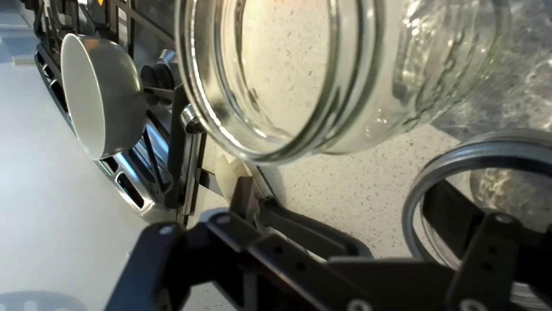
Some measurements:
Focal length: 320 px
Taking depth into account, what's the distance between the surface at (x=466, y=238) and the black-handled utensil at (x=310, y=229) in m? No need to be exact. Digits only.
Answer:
0.20
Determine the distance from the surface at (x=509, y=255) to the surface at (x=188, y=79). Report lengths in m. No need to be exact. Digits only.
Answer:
0.13
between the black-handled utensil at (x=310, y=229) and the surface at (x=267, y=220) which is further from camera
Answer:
surface at (x=267, y=220)
